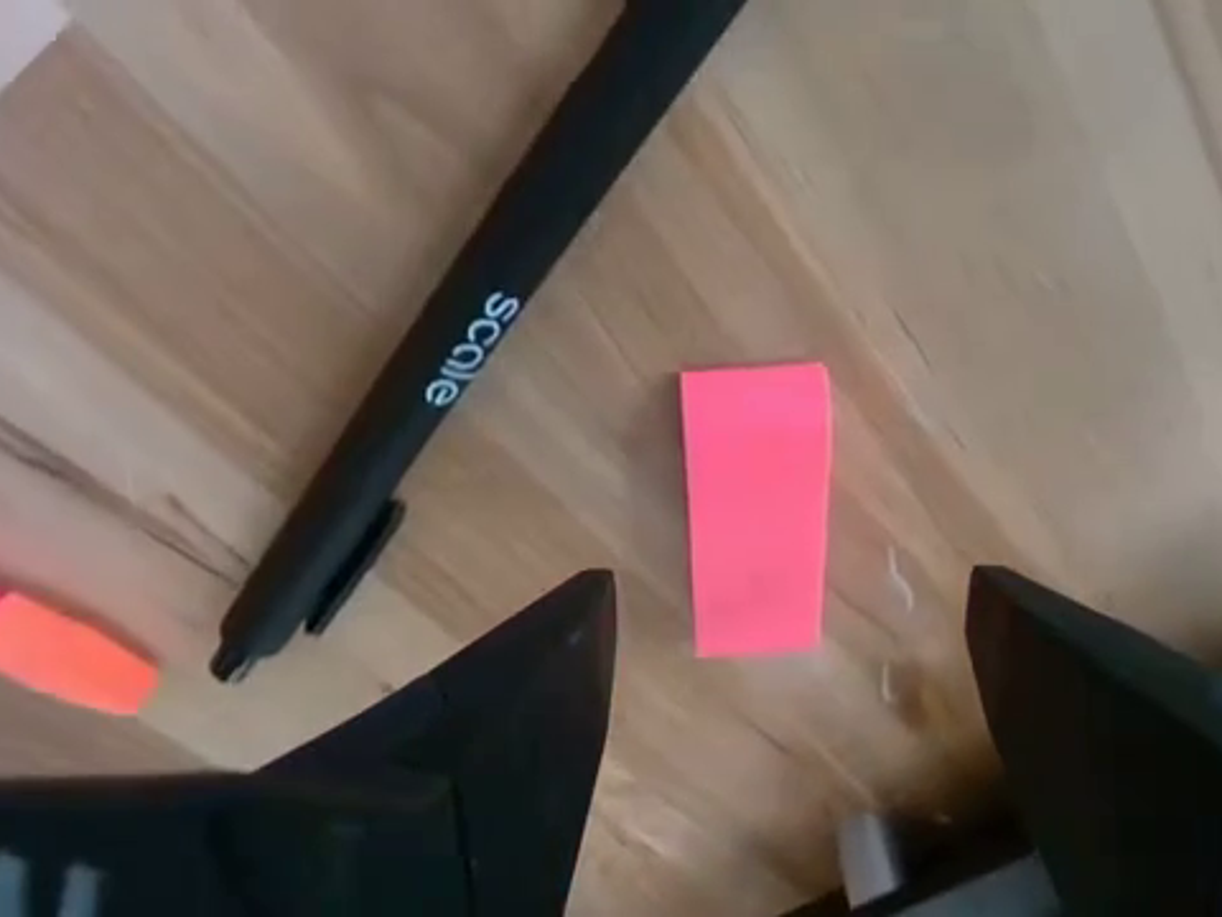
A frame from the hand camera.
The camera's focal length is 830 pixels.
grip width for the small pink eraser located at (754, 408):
2 centimetres
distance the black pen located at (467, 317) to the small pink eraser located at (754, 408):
4 centimetres
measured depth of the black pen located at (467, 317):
10 centimetres
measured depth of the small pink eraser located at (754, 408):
12 centimetres
